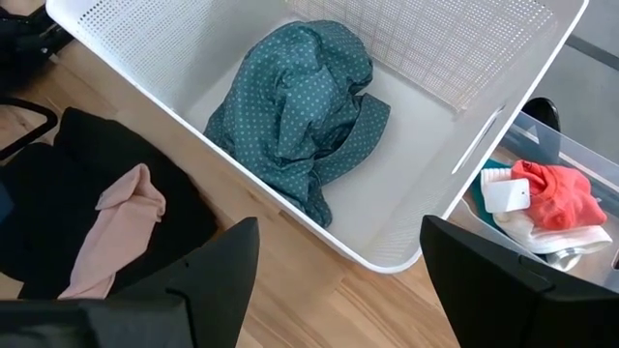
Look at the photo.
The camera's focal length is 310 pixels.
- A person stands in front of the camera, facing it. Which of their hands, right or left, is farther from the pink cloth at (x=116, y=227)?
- Left
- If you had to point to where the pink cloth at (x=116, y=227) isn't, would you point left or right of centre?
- Right
